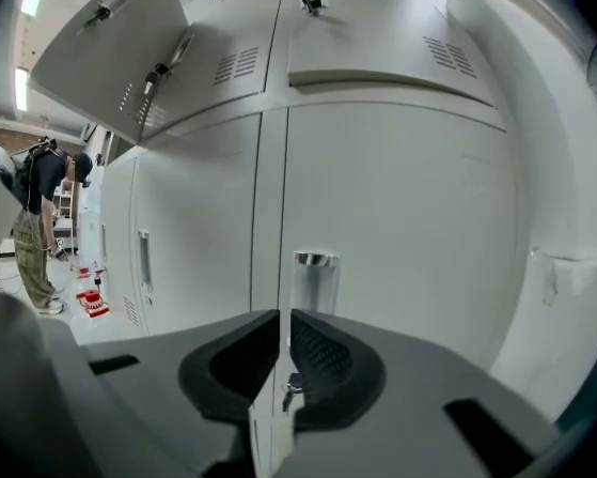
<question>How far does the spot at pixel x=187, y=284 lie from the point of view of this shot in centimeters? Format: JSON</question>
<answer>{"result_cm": 18.6}</answer>
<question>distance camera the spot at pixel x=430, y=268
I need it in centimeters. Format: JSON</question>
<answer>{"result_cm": 12.3}</answer>
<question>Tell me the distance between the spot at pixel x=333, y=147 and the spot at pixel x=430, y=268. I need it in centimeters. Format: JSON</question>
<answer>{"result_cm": 13.9}</answer>
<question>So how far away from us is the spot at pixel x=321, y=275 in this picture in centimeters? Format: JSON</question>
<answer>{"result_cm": 14.6}</answer>
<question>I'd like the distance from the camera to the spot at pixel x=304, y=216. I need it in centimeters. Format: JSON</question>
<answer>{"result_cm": 14.4}</answer>
